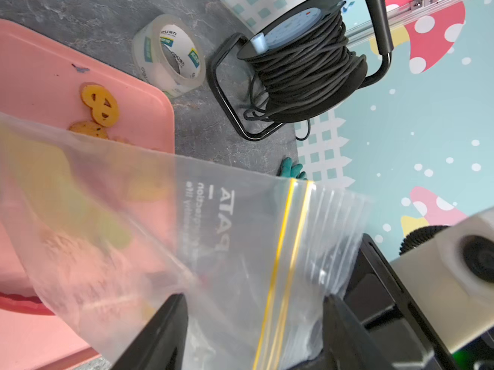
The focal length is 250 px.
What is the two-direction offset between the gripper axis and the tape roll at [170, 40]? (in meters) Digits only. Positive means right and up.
-0.132, 0.074
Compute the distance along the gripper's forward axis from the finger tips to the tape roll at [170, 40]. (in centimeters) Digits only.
39.0
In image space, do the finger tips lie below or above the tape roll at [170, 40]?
below
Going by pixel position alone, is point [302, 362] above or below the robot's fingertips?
below
